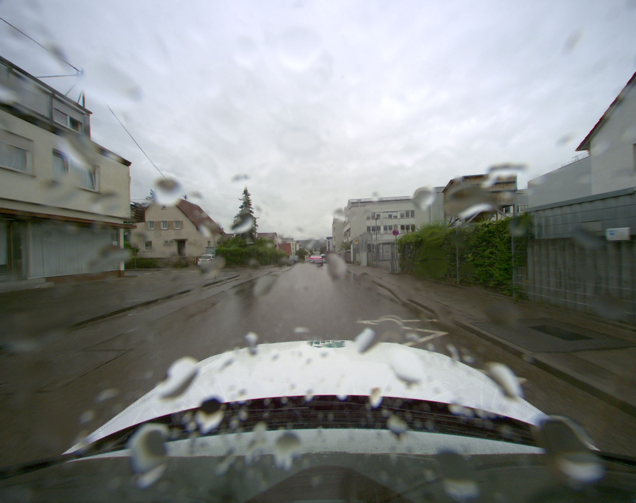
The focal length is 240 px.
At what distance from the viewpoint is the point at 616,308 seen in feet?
13.9

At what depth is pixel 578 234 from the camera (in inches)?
195

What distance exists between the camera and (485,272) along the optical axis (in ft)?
24.3

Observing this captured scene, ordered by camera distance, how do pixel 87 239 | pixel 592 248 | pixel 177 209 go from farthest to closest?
pixel 177 209 → pixel 87 239 → pixel 592 248

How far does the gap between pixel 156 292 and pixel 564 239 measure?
1262 centimetres

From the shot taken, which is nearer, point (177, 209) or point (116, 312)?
point (116, 312)

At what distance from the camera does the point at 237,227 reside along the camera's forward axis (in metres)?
32.0

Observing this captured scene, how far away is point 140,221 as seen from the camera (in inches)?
607

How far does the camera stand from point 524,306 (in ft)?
18.4

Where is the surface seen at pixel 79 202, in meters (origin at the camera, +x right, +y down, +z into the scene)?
(-11.45, -2.18, 11.20)

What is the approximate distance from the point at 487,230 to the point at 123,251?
17.8 metres

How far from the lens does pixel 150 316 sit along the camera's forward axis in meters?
6.15

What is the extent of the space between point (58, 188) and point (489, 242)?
55.8 ft

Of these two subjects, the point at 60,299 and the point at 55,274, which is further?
the point at 55,274

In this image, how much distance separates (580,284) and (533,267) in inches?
42.6

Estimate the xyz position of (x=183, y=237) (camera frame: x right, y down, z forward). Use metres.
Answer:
(-18.75, -1.67, 32.02)

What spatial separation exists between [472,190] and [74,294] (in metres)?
17.2

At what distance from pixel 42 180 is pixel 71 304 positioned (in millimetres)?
6413

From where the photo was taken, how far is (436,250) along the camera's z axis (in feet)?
34.4

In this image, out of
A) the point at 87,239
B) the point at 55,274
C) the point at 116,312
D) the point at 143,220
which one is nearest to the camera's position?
the point at 116,312

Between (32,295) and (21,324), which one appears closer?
(21,324)

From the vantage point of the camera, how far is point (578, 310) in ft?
16.0

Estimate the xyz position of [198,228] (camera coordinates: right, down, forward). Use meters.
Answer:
(-17.06, -2.95, 32.84)
